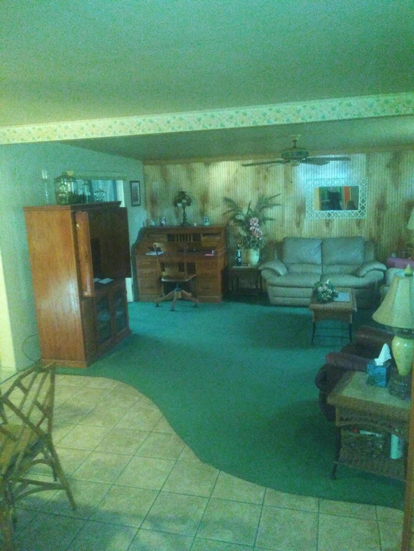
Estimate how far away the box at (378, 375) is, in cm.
259.9
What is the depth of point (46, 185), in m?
4.44
